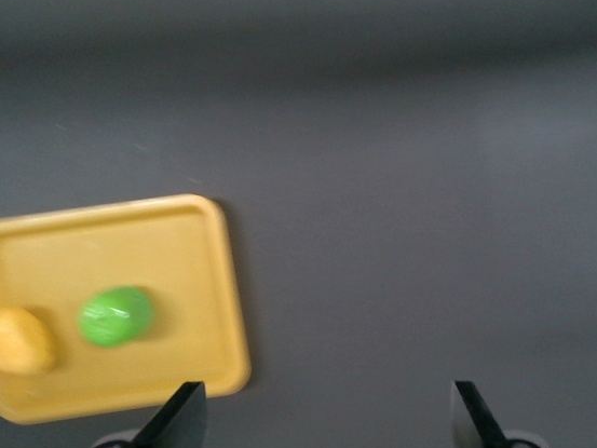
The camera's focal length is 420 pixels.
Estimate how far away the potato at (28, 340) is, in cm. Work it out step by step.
Physical size ~ 8.1 cm
Opposite edges: (28, 311), (28, 375)
Size in the image = 375 - 311 = 64 px
Distance = focal length * physical size / size in the image = 420 * 8.1 / 64 = 53.2 cm
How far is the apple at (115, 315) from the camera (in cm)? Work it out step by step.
Physical size ~ 7.1 cm
Opposite edges: (107, 289), (124, 343)
Size in the image = sqrt((124 - 107)**2 + (343 - 289)**2) = 57 px
Distance = focal length * physical size / size in the image = 420 * 7.1 / 57 = 52.3 cm
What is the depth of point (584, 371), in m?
0.59
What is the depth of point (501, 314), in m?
0.58
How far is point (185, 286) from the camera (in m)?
0.56
